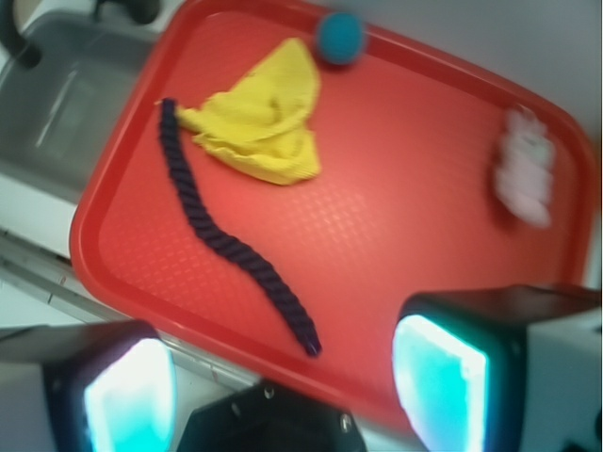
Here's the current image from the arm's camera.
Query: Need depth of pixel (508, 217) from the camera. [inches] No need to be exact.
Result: 10 in.
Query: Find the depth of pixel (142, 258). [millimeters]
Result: 242 mm.
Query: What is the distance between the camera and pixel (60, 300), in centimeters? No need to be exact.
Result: 24 cm.
